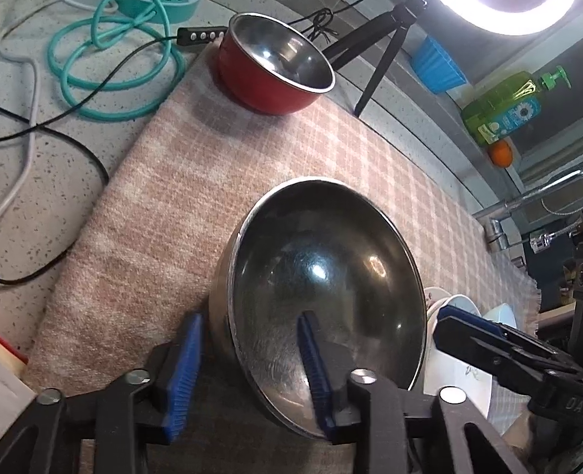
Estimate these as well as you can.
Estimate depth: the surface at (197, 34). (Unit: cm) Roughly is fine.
~27 centimeters.
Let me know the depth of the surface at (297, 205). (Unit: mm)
~172 millimeters.
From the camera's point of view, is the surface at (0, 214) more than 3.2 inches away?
Yes.
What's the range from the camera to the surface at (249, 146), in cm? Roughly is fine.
~24 centimeters.
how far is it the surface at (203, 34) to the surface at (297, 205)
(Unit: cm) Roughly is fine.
~25 centimeters.
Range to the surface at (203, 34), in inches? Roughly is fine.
~11 inches.
